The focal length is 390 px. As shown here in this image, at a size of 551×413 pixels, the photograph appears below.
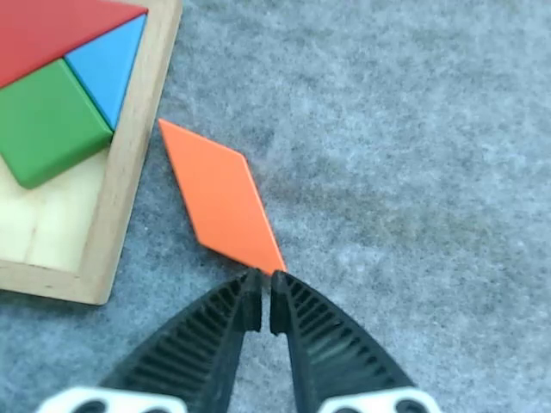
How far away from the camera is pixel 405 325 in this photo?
143 millimetres

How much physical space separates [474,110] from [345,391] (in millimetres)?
133

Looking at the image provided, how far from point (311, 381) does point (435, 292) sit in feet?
0.274

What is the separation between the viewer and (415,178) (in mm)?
154

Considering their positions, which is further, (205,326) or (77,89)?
(77,89)

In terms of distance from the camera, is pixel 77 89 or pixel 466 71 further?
pixel 466 71

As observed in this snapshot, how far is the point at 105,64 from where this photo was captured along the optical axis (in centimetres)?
14.4

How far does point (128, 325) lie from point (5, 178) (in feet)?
0.226

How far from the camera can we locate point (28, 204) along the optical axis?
138 mm

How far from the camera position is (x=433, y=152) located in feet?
0.516

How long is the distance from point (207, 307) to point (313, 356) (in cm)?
3.3

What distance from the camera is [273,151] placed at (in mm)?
151

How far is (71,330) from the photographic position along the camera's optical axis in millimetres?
132

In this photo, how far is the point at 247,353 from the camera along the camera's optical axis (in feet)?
0.450

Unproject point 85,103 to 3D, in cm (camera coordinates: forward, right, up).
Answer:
(14.0, -7.1, 3.7)

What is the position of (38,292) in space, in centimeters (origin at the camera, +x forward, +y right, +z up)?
(12.7, -8.1, -2.8)

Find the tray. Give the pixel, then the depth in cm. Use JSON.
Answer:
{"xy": [127, 172], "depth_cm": 13.8}
